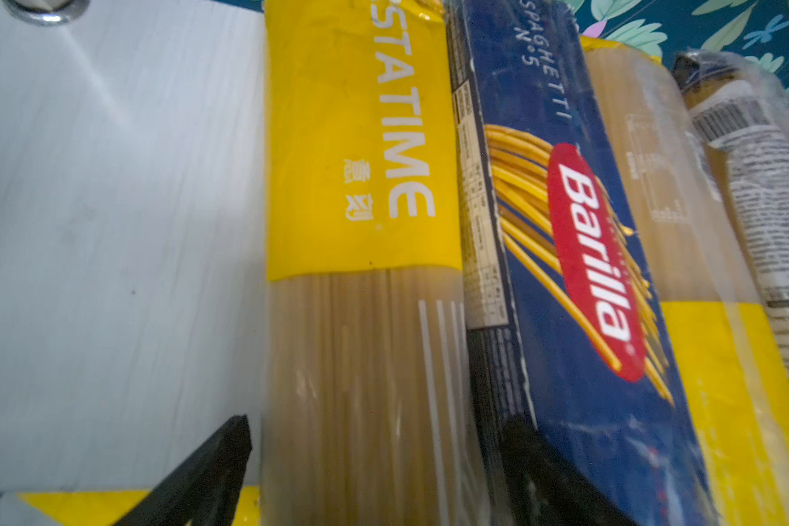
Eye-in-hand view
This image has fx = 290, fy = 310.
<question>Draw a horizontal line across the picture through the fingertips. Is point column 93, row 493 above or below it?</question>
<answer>below</answer>
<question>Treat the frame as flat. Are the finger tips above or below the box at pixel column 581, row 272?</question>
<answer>below</answer>
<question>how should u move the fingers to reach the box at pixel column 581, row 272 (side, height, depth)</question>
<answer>2.8 inches to the right / 1.6 inches up / 1.1 inches forward</answer>
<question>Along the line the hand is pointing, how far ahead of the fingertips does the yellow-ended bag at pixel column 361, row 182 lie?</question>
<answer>roughly 1.6 inches</answer>
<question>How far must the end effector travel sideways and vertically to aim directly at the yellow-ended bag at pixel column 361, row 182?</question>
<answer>0.2 inches to the left / 2.6 inches up</answer>
